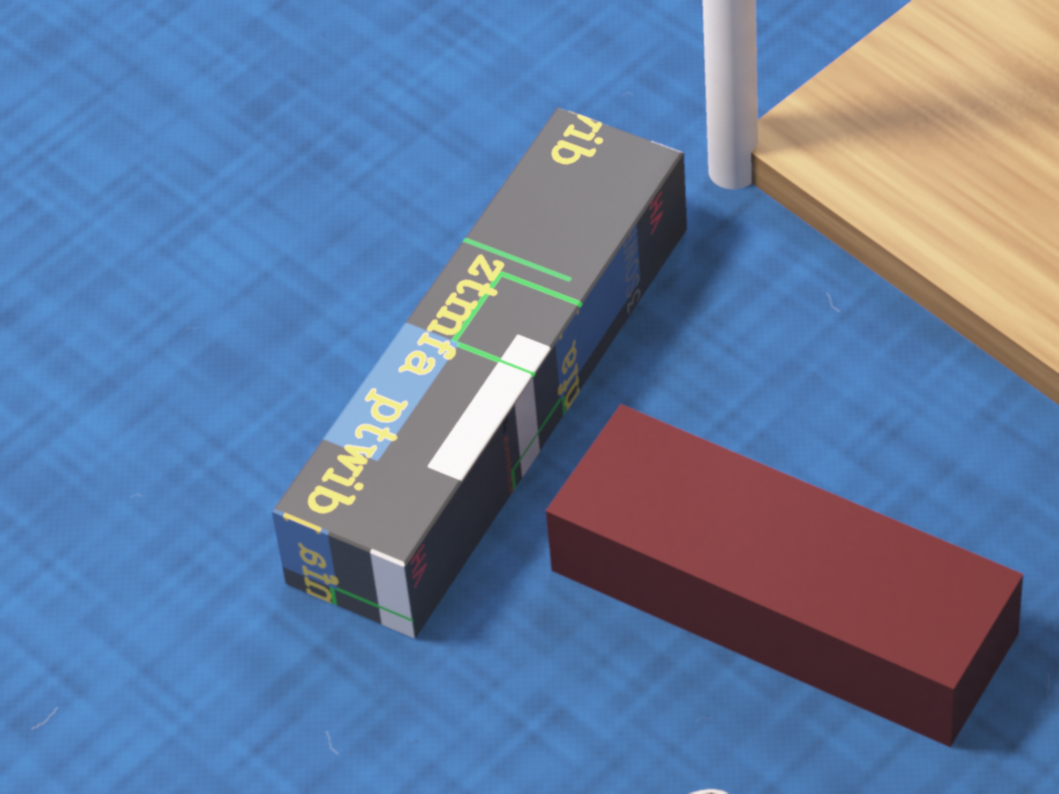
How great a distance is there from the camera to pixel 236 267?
1.21m

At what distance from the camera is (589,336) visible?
1.16 m

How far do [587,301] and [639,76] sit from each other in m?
0.13

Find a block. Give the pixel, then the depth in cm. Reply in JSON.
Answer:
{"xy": [785, 573], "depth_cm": 108.5}

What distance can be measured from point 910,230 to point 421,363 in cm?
16.5

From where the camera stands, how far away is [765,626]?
1.09 meters

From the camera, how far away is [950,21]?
1236mm

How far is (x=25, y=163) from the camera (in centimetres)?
124.2

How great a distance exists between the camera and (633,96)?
48.98 inches

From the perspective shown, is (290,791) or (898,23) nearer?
(290,791)

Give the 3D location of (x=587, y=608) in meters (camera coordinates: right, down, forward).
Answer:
(0.017, 0.063, 1.119)

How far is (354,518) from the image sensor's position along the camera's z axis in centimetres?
109.7

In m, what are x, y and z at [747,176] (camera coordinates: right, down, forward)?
(0.070, -0.071, 1.213)

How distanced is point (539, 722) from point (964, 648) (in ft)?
0.41

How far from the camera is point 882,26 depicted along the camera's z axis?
123.7 centimetres

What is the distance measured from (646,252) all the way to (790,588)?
0.473ft

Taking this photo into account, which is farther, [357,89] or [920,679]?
[357,89]

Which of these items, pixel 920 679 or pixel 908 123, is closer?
pixel 920 679
